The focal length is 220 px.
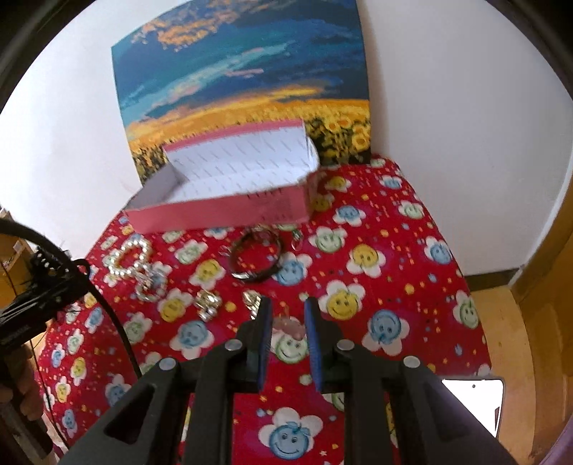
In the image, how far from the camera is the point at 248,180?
347mm

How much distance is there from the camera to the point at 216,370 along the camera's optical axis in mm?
60

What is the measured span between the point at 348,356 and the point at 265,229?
0.17 m

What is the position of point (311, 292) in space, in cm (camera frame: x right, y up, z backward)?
(2.0, -3.8, -18.7)

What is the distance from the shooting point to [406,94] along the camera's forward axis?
0.29m

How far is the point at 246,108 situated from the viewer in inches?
12.15

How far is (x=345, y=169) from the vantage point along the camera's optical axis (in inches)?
13.41

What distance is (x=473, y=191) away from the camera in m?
0.39

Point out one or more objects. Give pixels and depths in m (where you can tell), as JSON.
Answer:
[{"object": "wooden floor", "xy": [508, 339]}, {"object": "small pink trinket", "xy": [290, 327], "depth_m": 0.166}, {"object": "black cable", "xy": [107, 304]}, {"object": "dark bangle", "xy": [256, 259]}, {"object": "pearl bracelet", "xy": [131, 259]}]

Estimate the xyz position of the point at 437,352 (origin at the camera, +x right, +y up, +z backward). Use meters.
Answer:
(0.115, -0.080, -0.125)

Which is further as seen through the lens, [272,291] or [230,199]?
[230,199]

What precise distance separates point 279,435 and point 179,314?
139 millimetres

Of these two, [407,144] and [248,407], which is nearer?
[248,407]

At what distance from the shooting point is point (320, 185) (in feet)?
1.01

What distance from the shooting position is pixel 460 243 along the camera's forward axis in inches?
20.08

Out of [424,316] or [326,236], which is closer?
[424,316]

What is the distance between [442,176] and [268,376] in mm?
511

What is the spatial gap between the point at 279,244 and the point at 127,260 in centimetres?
22.3
